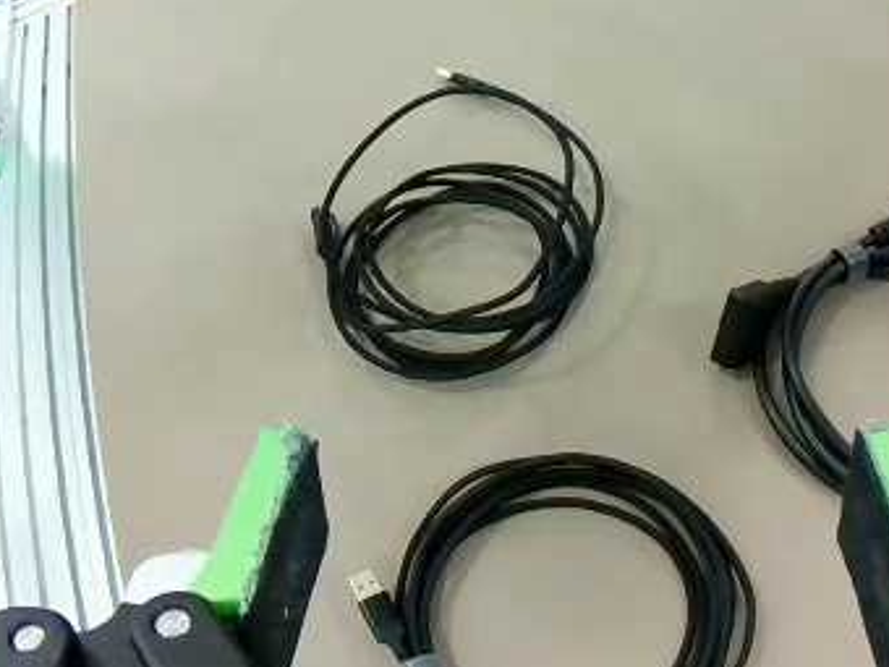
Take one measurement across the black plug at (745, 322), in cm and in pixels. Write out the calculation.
True span ≈ 4.8 cm
Edge pixels: (723, 367), (766, 281)
Apparent span = √((766 - 723)² + (367 - 281)²) = 96 px
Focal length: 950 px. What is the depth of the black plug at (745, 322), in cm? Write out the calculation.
Distance from the camera = focal length × true span / apparent span = 950 × 4.8 / 96 = 47.5 cm
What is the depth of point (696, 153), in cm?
55.4
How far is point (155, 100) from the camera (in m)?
0.64
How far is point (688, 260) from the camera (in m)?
0.51
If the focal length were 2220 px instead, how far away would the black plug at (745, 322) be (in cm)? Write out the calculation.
Distance from the camera = focal length × true span / apparent span = 2220 × 4.8 / 96 = 111.0 cm
